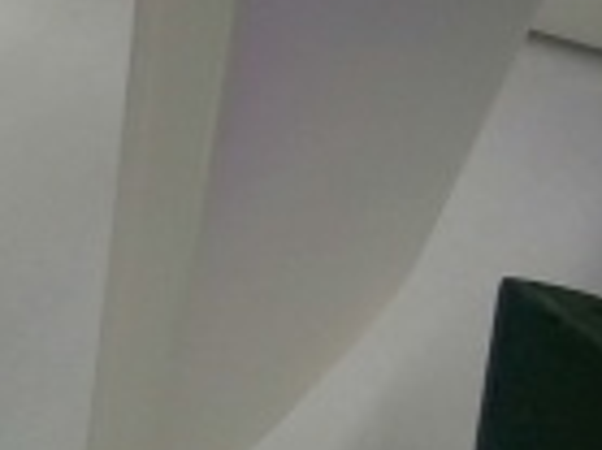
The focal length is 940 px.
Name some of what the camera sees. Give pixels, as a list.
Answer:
- flat white slab (322, 118)

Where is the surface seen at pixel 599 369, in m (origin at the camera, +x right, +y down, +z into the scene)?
(0.026, 0.013, 0.092)

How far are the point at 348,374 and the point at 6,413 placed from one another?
7.6 cm

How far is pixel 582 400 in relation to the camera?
9.4cm

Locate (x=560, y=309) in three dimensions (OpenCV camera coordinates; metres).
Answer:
(0.024, 0.008, 0.099)

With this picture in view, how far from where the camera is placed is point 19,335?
0.21 m

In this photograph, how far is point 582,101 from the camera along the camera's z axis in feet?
0.95

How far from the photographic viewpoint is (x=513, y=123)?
28.1 cm

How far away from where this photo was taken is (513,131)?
27.8 cm

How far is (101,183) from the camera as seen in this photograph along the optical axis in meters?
0.25

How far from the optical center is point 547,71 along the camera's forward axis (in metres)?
0.30

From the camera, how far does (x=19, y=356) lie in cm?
20.5
